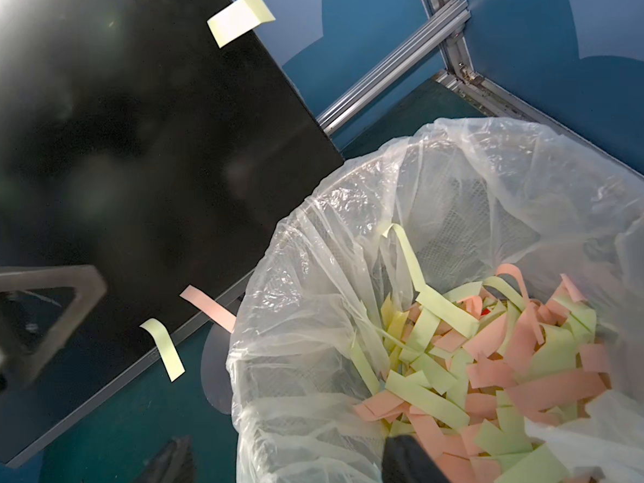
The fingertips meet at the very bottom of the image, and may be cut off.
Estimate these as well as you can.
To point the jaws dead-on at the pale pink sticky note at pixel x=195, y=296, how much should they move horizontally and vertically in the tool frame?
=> 3.9 in left, then 5.2 in down
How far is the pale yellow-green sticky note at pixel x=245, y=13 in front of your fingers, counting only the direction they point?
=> 9.8 in
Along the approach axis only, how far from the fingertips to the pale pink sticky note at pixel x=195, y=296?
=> 11.3 in
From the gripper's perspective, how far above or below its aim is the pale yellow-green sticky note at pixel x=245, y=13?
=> 4.6 in up
